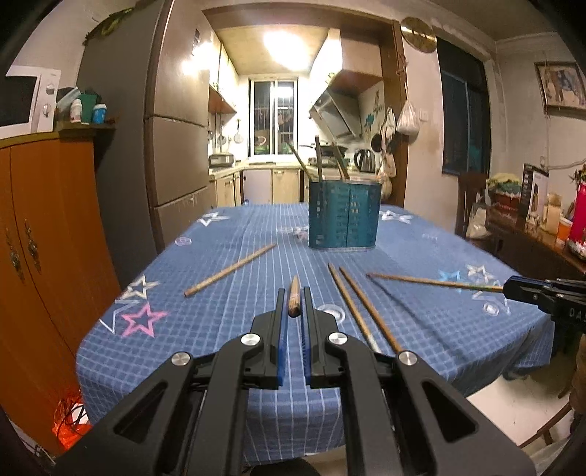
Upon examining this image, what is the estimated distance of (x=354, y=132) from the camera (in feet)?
6.890

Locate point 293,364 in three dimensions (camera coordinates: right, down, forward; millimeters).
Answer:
(-1, 118, 196)

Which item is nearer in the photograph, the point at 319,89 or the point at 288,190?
the point at 319,89

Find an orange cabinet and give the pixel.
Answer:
[43,238]

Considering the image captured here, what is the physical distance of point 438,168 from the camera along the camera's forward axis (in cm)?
142.2

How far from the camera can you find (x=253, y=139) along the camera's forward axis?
3342 millimetres

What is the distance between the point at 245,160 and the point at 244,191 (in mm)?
642

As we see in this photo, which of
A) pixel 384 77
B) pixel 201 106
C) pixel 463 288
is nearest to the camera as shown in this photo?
pixel 463 288

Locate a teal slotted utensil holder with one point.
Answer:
(343, 215)

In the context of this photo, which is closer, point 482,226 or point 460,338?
point 460,338

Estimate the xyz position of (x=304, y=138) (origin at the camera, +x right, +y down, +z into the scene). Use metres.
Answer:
(0.159, -1.665, 3.334)

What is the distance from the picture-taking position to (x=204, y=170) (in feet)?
3.767

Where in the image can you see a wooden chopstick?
(294, 297)

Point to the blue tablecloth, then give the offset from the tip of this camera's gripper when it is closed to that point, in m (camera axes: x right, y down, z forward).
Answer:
[259, 276], offset (-0.057, 0.020, 0.230)

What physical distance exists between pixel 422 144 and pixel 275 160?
246.0 centimetres

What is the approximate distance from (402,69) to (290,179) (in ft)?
6.958

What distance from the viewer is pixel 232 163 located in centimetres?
303.2

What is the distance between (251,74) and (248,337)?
154.15 inches

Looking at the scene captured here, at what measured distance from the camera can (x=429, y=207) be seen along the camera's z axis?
1.526m

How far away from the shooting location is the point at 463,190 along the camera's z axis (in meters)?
1.480

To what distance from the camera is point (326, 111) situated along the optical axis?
2405 millimetres

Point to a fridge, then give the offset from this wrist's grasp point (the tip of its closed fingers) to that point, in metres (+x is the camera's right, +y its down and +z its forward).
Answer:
[176,146], offset (-0.505, -0.443, 0.672)
